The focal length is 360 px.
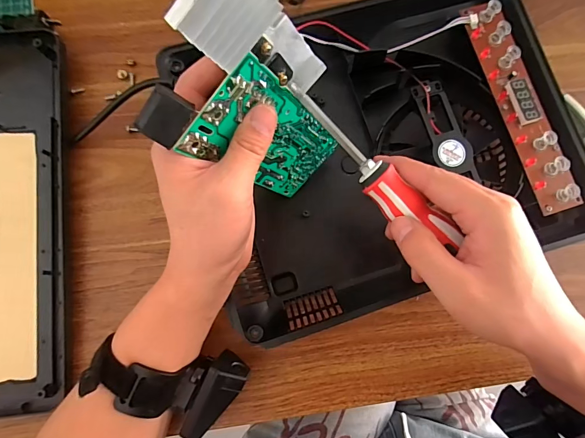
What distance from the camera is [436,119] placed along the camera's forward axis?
342 mm

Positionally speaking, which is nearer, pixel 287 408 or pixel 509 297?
pixel 509 297

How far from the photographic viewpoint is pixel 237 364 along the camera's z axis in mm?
290

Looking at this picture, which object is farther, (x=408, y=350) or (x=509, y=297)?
(x=408, y=350)

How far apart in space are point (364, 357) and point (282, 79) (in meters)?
0.246

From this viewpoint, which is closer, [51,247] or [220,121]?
[220,121]

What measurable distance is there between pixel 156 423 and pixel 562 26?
0.574 metres

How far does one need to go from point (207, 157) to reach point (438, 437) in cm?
40.0

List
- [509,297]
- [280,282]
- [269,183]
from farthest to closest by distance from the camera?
1. [280,282]
2. [269,183]
3. [509,297]

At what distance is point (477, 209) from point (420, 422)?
1.096 ft

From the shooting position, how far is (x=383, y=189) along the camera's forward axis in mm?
230

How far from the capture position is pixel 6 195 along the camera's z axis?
0.359m

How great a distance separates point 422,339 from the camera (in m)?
0.331

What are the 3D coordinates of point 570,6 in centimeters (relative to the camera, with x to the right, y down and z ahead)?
(32.3, -24.5, 41.5)

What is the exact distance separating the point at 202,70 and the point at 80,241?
226 mm

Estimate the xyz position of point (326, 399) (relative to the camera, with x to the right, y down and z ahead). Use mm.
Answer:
(32, 166, 321)

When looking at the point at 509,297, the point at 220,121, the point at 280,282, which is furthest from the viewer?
the point at 280,282

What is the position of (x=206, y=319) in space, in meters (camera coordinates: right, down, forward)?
(-0.062, 0.075, 0.271)

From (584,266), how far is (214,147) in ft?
1.207

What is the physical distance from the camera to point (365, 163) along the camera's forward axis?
0.237 metres

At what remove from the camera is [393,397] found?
0.320m

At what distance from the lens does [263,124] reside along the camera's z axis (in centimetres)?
23.7

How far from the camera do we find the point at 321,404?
0.320m
